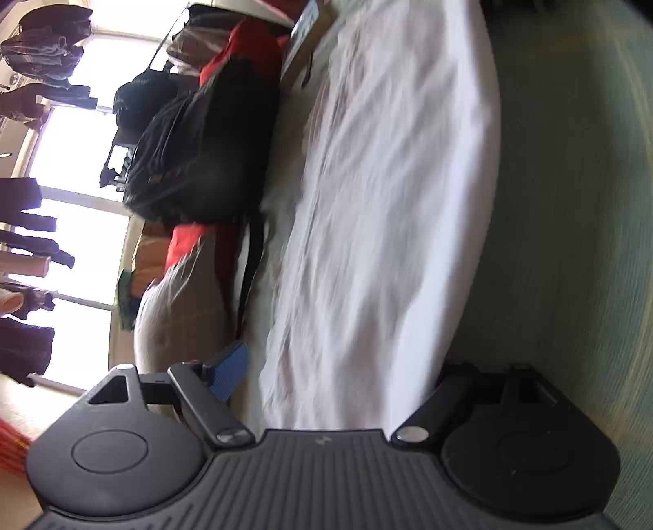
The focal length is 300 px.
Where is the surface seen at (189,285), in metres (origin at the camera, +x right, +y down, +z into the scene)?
(-0.248, 0.019, 0.525)

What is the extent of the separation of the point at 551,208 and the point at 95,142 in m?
3.06

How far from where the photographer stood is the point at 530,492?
0.117 feet

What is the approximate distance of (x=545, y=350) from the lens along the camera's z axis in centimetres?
8.1

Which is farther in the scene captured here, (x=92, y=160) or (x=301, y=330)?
(x=92, y=160)

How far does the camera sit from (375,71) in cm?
20.8

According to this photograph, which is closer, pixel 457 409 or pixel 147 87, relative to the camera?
pixel 457 409

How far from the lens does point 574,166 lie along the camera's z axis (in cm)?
7.8

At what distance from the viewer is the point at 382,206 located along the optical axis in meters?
0.18

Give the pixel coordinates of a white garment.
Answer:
(387, 203)

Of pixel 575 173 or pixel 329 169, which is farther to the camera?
pixel 329 169

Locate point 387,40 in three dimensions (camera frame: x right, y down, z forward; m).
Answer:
(0.053, -0.196, 0.194)

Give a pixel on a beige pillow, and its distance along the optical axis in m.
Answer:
[180, 310], 0.523 m

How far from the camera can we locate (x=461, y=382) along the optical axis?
8.2cm

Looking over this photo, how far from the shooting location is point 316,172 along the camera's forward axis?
0.29m

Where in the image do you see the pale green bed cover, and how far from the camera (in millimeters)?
(571,244), 79 millimeters

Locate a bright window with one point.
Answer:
(74, 171)

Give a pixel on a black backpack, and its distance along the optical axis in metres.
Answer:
(196, 154), 0.437 metres

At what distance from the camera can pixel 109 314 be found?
2.12 meters

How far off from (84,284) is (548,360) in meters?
2.88

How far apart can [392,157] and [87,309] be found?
2804 mm

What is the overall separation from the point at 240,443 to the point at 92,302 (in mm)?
2771
